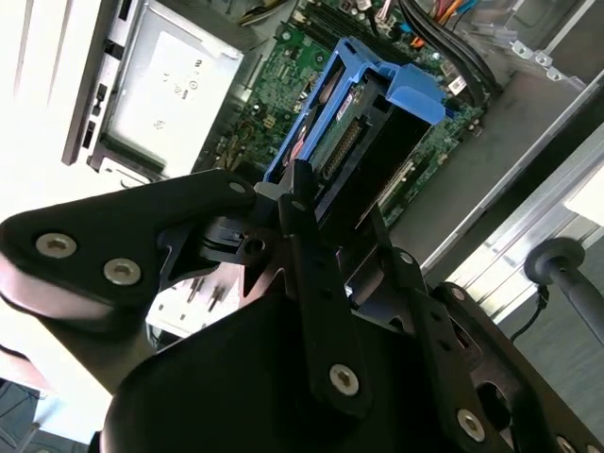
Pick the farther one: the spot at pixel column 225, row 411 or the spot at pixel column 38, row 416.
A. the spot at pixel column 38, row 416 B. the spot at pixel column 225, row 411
A
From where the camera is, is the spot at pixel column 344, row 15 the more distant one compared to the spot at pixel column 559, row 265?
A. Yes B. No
B
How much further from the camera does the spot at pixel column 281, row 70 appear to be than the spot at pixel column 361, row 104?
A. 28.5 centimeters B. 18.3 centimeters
A
